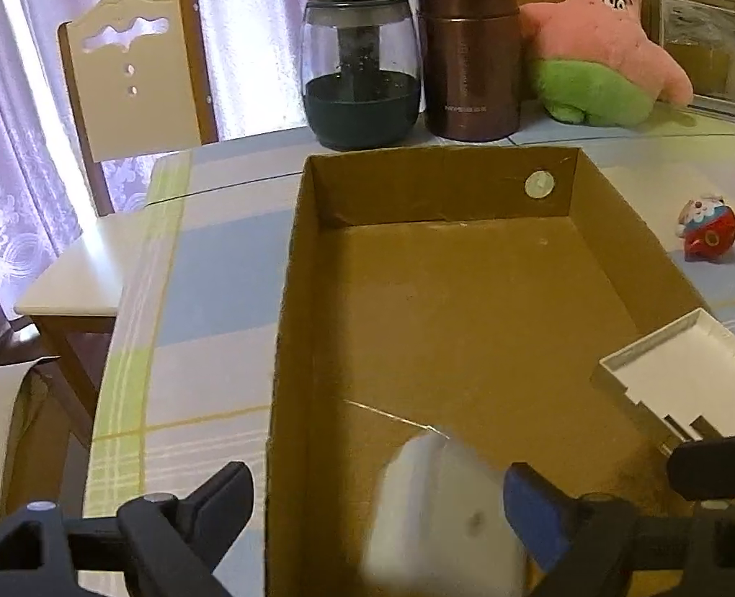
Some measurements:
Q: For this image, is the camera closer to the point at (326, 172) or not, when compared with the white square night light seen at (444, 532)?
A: No.
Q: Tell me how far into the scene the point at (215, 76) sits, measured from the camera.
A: About 133.4 centimeters.
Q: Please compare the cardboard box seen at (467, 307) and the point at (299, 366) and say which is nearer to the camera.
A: The point at (299, 366).
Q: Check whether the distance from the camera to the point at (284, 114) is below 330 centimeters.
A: Yes.
